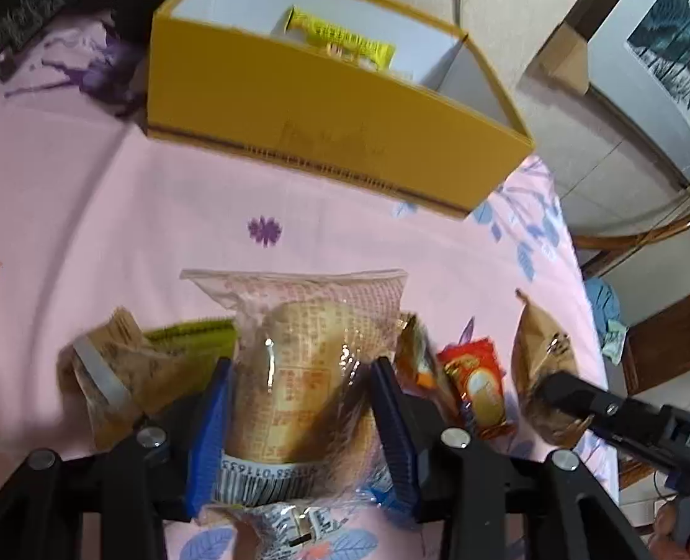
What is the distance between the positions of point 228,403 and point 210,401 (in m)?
0.015

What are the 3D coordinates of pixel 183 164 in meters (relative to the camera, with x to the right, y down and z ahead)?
(-0.132, -0.097, 0.285)

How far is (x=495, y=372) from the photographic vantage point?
28.3 centimetres

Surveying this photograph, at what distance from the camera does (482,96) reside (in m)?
0.370

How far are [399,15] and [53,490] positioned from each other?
509 millimetres

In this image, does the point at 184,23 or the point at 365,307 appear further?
the point at 184,23

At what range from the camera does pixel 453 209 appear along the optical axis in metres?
0.377

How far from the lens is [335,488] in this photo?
4.44 inches

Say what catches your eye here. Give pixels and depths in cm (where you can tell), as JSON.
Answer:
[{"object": "tan packet", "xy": [115, 370], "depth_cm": 15.0}, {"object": "yellow packet", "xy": [341, 39], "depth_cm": 38.6}, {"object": "clear-wrapped bread bun", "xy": [301, 363]}, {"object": "small wrapper", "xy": [290, 538], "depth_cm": 16.5}, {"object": "orange-gold bar", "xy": [417, 358], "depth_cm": 23.9}, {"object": "open yellow box", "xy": [333, 121], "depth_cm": 27.8}]

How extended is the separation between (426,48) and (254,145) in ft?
0.954

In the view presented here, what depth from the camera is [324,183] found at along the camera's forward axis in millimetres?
335

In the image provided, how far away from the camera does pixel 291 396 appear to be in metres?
0.104

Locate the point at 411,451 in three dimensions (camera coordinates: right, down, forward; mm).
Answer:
(16, 38, 78)

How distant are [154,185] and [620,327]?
1.090 metres

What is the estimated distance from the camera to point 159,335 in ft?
0.643

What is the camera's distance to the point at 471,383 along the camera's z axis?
270mm

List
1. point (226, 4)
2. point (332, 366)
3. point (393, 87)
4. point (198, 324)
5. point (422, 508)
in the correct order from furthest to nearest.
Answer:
point (226, 4)
point (393, 87)
point (198, 324)
point (332, 366)
point (422, 508)

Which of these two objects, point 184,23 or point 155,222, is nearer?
point 184,23
